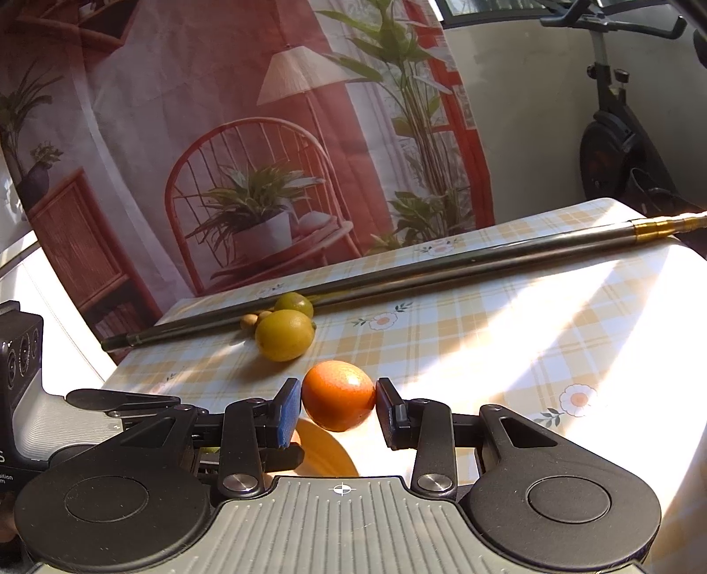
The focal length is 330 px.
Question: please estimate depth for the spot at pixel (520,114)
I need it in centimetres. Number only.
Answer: 102.4

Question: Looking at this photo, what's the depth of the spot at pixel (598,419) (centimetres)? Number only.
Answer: 16.2

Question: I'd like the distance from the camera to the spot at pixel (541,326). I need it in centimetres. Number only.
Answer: 25.6

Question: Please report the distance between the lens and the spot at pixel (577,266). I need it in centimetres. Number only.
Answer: 29.5

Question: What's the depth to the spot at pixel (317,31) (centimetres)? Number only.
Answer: 59.3

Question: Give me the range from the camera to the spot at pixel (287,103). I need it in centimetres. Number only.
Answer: 65.5

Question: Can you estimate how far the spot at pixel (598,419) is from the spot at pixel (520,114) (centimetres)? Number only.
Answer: 134.4

